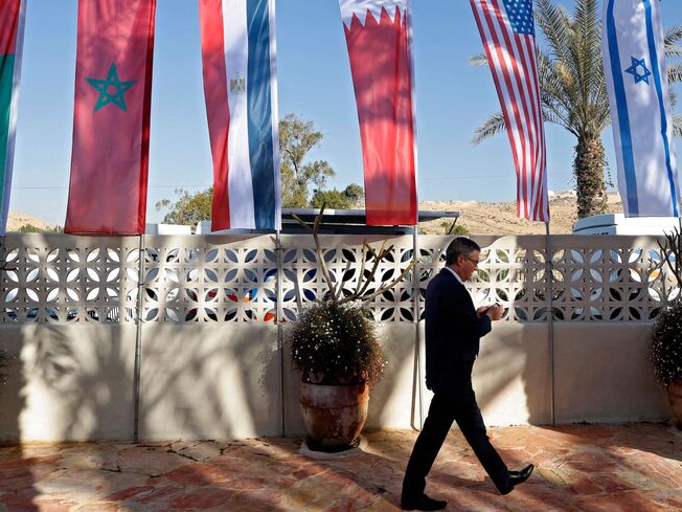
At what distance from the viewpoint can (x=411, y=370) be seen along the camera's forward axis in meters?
6.74

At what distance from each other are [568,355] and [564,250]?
1.12 meters

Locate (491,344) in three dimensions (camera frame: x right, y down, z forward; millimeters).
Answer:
(1597, 946, 6862)

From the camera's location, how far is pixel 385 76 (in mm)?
6633

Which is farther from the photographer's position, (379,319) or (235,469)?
(379,319)

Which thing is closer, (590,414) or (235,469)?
(235,469)

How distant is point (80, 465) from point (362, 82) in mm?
4505

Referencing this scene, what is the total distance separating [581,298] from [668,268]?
0.98 meters

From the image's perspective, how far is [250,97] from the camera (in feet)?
21.4

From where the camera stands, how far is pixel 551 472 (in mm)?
5459

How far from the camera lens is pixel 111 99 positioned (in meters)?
6.42

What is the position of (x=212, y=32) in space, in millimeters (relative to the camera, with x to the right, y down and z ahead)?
(-1295, -2253, 6584)

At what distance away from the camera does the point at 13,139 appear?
6.58m

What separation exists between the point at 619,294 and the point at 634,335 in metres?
0.46

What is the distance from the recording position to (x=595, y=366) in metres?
6.90

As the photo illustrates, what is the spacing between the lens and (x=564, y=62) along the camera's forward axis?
59.5 ft

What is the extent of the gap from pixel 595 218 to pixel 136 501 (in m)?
10.1

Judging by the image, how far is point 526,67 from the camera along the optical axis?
23.0 feet

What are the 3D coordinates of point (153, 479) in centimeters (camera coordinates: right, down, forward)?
(-157, 186, 545)

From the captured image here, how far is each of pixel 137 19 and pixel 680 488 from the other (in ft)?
21.3
